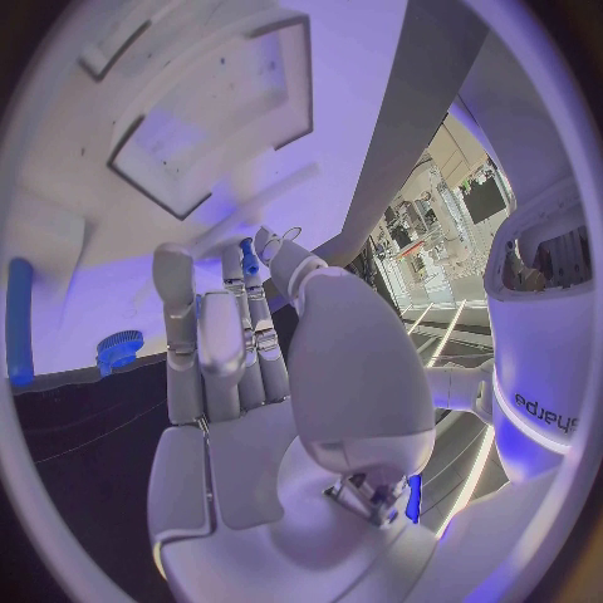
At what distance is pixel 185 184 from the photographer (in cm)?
5.3

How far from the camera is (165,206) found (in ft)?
0.171

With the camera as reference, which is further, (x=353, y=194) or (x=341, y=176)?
(x=353, y=194)

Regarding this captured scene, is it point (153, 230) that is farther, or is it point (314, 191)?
point (314, 191)

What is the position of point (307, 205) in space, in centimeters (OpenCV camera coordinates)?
(1.1, -7.0, 14.5)

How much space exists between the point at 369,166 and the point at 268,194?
0.359 ft

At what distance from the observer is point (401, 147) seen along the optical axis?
0.423 ft

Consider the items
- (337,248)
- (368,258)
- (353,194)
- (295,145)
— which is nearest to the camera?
(295,145)

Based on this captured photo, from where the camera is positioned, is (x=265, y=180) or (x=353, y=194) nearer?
(x=265, y=180)

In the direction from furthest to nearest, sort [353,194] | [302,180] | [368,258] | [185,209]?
[368,258] → [353,194] → [302,180] → [185,209]

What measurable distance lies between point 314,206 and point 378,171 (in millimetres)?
84

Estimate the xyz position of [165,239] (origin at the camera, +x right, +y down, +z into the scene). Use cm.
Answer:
(-8.1, -3.1, 8.5)

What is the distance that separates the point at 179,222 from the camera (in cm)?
8.3

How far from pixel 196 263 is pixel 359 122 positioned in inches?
5.79

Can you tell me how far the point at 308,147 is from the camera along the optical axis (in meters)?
0.088

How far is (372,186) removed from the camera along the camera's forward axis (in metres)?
0.178

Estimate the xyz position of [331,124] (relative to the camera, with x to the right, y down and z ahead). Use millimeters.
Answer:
(21, -85, 80)

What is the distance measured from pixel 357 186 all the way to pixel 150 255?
0.643 feet

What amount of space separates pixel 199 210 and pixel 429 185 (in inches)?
116.09

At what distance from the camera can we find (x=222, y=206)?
0.092m

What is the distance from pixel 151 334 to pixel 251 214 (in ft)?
0.649

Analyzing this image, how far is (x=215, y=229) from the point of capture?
10.5 centimetres

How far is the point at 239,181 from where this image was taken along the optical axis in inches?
3.26
